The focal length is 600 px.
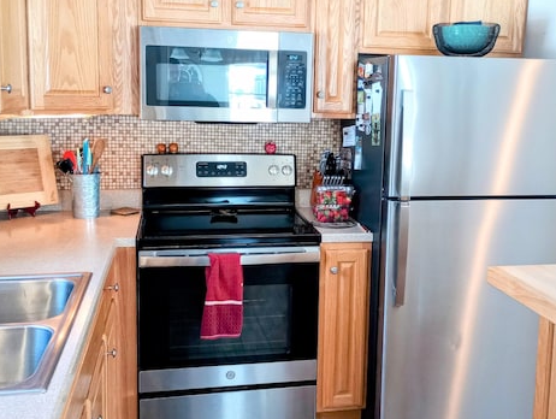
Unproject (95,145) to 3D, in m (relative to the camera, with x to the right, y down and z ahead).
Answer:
(-0.81, -0.29, 2.67)

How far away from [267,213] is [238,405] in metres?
0.87

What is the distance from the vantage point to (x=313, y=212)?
2.72m

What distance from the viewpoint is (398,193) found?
2315 millimetres

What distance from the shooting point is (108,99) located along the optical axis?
246 cm

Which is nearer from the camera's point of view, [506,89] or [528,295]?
[528,295]

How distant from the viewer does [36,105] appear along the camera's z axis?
87.9 inches

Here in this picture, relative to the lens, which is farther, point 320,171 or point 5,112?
point 320,171

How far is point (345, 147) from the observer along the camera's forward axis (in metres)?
2.87

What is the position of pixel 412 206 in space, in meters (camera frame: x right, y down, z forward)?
(0.53, -0.01, 2.33)

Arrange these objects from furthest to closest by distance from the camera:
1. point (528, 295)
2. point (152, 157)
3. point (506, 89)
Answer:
point (152, 157) > point (506, 89) > point (528, 295)

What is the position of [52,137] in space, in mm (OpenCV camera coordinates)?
(-1026, -328, 2753)

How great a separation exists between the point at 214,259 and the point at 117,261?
0.37m

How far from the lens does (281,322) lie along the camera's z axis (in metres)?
2.50

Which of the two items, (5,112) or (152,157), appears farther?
(152,157)

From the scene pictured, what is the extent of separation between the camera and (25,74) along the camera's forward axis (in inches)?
83.1

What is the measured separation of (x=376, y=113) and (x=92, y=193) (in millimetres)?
1245

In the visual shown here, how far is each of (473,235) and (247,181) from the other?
1.08 m

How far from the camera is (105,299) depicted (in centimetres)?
199

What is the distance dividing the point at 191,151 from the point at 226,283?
81 cm

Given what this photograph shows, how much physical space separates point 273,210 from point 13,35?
1378 millimetres

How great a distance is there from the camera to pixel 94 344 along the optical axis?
1680 millimetres

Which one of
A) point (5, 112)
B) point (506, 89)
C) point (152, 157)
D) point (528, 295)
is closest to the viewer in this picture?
point (528, 295)
